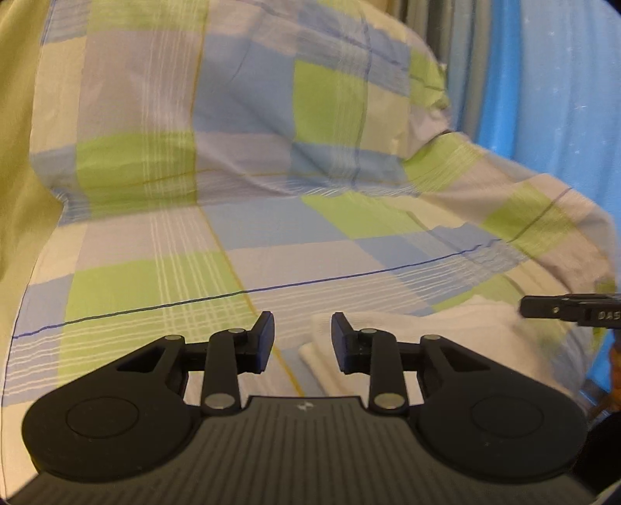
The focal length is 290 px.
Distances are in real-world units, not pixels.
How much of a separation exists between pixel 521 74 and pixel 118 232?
92.6 centimetres

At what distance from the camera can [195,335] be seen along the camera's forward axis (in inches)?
7.92

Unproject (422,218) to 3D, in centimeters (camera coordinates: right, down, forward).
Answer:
(21.8, -5.5, 50.6)

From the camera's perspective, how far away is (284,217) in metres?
0.410

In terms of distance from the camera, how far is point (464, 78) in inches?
24.08

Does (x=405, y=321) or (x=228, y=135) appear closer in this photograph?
(x=405, y=321)

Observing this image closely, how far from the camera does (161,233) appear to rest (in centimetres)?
31.7

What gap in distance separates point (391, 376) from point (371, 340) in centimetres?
3.1

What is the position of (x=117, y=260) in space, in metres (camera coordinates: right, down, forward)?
(-0.197, 0.013, 0.258)

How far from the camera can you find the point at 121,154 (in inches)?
11.99

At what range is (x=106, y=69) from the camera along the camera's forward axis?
0.241 meters

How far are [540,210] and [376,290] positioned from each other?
0.427 m

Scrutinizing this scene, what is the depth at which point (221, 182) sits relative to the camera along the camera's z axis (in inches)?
16.32

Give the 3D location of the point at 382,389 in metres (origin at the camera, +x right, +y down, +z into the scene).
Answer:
(0.019, 0.035, 0.063)

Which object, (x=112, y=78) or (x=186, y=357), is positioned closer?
(x=186, y=357)

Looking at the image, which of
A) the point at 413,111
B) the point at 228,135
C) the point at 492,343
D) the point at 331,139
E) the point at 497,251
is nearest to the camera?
the point at 492,343

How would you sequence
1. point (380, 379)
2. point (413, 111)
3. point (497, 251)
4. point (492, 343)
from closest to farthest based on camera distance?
point (380, 379) < point (492, 343) < point (497, 251) < point (413, 111)

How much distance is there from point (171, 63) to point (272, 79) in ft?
0.518

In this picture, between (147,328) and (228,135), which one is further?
(228,135)

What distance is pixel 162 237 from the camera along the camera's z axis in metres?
0.311

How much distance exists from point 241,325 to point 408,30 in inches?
29.82

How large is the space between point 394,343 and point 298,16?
1.638ft

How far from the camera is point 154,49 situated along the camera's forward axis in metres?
0.263
